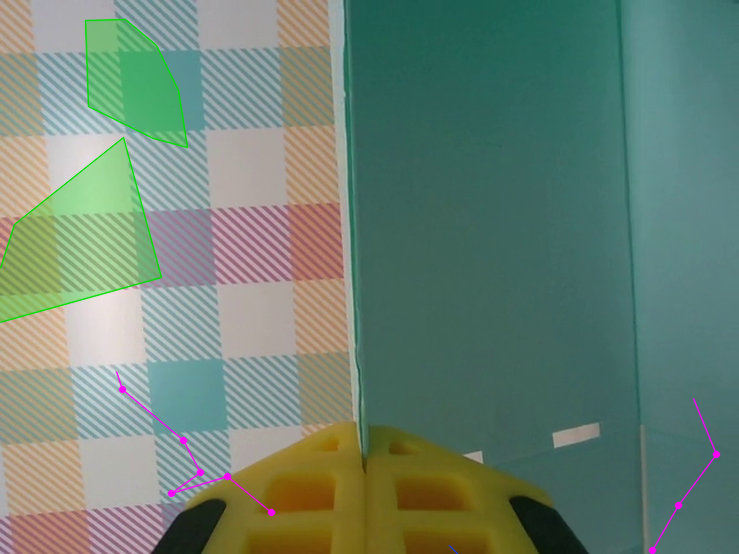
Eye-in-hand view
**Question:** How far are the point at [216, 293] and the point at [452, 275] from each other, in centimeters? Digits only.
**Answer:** 44.8

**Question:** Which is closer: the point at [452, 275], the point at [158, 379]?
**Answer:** point at [452, 275]

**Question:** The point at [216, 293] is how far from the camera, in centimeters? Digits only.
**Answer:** 52.5

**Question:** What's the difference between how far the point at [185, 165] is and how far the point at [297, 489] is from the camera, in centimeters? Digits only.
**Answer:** 43.8

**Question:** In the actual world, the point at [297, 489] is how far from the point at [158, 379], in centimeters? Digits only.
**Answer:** 52.0

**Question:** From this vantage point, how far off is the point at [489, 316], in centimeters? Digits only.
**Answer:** 12.6

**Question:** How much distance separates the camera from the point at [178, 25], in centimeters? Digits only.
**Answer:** 49.7

